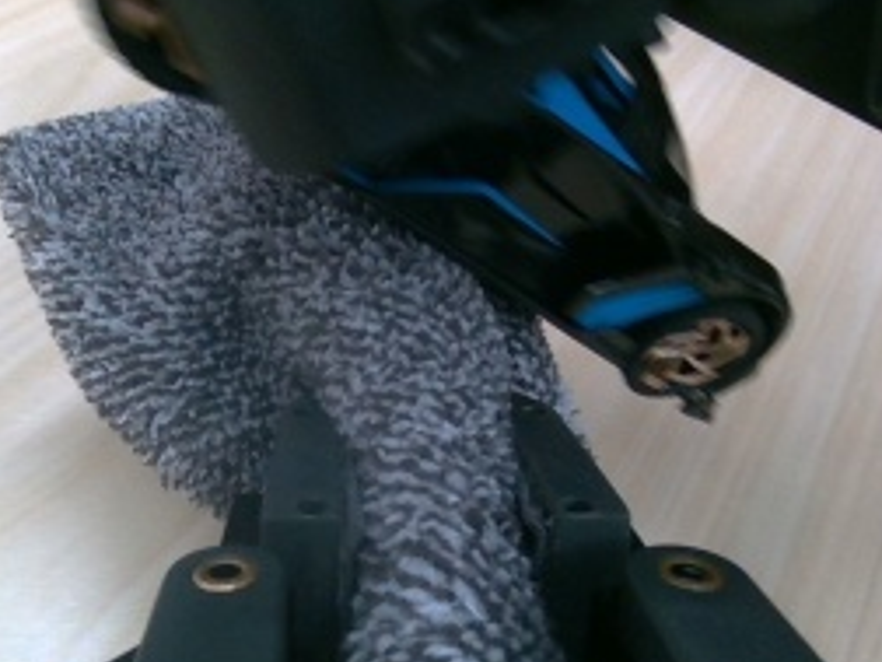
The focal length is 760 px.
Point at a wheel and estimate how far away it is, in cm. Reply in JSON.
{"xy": [701, 345], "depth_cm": 11.5}
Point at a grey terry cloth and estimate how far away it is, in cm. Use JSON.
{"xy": [239, 292], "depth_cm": 11.5}
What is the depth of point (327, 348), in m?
0.10
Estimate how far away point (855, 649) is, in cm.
19.1
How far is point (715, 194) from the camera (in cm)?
28.7
